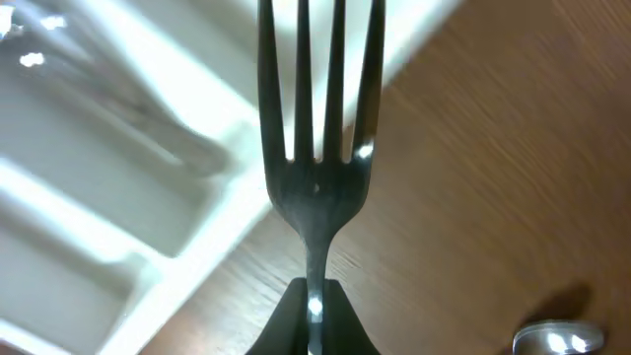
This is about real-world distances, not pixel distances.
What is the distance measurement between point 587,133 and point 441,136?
9.9 cm

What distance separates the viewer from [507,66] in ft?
0.645

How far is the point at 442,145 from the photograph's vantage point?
214mm

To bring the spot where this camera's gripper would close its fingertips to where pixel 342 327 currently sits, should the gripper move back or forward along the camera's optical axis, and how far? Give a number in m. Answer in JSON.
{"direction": "back", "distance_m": 0.031}

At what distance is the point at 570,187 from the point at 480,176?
0.068 meters

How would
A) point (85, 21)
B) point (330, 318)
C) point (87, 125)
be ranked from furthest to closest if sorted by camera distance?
point (87, 125) → point (85, 21) → point (330, 318)

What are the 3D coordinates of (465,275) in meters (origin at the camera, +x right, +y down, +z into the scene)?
(0.121, 0.079, 0.252)

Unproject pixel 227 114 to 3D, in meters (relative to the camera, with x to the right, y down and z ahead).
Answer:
(-0.054, -0.039, 0.202)

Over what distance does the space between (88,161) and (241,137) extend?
9.5 cm

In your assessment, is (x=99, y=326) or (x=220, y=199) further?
(x=99, y=326)

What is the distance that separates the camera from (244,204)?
0.572 feet

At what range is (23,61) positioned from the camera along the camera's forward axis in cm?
18.8

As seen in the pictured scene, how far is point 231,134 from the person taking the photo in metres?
0.206

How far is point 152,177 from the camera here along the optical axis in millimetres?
214

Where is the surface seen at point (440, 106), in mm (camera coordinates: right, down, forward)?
(82, -45, 205)

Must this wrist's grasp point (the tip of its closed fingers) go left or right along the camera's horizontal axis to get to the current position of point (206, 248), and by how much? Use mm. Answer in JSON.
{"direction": "left", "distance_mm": 60}

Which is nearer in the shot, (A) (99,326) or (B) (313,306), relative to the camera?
(B) (313,306)

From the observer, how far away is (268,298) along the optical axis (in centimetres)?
25.6

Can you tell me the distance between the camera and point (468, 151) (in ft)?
0.708

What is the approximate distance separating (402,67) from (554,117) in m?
0.108

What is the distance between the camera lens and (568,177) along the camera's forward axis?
0.224 meters

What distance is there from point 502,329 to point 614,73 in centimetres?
21.2

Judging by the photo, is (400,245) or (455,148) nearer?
(455,148)

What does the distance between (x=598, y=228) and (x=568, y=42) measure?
0.142 meters

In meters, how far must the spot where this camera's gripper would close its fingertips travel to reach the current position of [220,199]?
0.120

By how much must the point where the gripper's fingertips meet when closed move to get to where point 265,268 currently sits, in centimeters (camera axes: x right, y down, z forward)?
(-3.6, 3.6, 15.2)

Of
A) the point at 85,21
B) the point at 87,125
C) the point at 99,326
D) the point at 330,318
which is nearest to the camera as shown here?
the point at 330,318
